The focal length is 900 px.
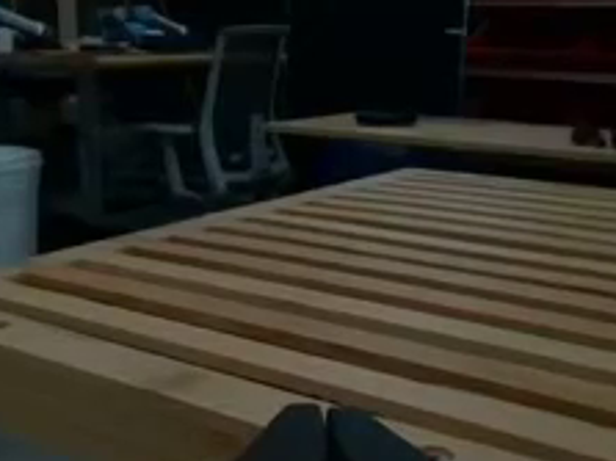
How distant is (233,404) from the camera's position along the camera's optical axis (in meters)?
0.213

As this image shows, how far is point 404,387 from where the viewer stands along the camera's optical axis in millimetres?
229

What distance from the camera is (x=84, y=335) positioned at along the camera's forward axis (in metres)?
0.264

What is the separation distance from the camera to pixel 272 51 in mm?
3621

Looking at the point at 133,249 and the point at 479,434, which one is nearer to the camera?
the point at 479,434

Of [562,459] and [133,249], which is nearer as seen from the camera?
[562,459]

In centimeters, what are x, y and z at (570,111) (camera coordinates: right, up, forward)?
(94.4, 42.5, 334.8)

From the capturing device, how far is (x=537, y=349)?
266 millimetres

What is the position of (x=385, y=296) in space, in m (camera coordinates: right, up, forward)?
(0.026, -0.024, 0.315)

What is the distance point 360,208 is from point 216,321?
0.198m

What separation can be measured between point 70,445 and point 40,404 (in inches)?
0.60

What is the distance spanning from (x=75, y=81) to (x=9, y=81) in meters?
0.347

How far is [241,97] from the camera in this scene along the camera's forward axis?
357.9cm

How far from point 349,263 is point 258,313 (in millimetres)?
77

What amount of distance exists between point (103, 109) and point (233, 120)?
62.1 centimetres

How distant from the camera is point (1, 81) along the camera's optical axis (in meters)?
3.839

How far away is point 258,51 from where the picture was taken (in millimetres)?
3581

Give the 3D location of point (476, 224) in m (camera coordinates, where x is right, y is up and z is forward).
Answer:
(0.080, 0.002, 0.435)

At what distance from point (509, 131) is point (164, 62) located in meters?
1.419

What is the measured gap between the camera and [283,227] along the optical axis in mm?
419
